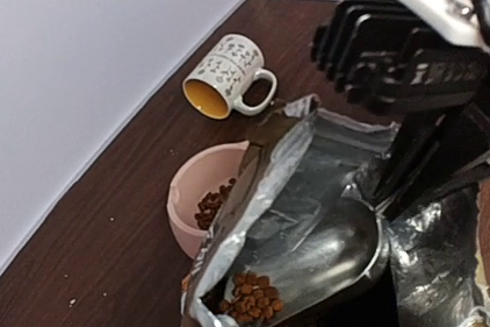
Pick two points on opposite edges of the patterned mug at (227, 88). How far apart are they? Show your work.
Actual span ≈ 13.5 cm
Edge pixels: (203, 113), (261, 55)
Apparent span = √((261 - 203)² + (113 - 55)²) = 82 px
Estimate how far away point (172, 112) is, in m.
0.69
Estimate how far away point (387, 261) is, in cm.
18.7
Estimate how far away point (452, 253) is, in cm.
18.2
